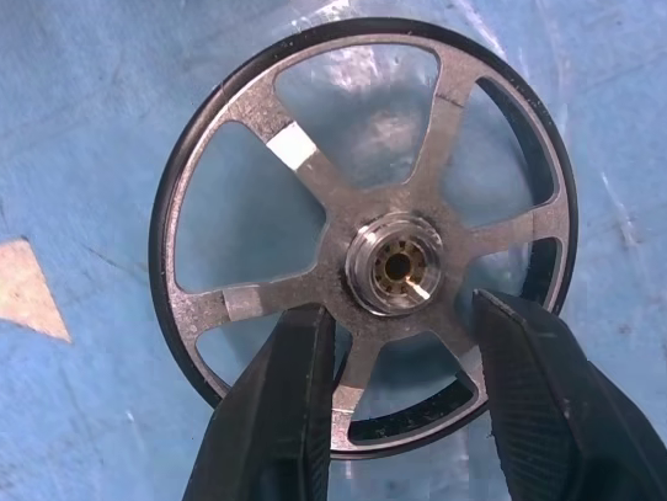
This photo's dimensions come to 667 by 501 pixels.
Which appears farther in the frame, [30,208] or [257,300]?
[30,208]

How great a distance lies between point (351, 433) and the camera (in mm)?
99

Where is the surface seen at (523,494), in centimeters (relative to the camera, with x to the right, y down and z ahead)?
(2.9, 3.7, 7.0)

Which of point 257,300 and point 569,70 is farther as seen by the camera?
point 569,70

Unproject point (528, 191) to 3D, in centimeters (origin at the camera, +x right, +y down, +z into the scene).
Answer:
(4.6, -1.4, 11.2)

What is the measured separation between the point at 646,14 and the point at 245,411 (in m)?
0.118

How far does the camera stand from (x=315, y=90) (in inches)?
4.53

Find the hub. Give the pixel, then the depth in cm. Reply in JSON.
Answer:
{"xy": [395, 270], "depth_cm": 8.9}

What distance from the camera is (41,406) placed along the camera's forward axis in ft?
0.441

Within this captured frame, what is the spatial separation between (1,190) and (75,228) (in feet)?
0.074

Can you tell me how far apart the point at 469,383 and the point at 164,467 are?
87 millimetres

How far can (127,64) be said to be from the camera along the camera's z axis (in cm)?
12.0

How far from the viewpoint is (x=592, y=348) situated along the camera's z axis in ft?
0.375

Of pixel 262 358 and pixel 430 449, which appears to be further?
pixel 430 449

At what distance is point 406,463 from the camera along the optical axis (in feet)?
0.401

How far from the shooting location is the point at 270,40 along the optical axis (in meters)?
0.115

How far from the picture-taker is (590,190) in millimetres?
111
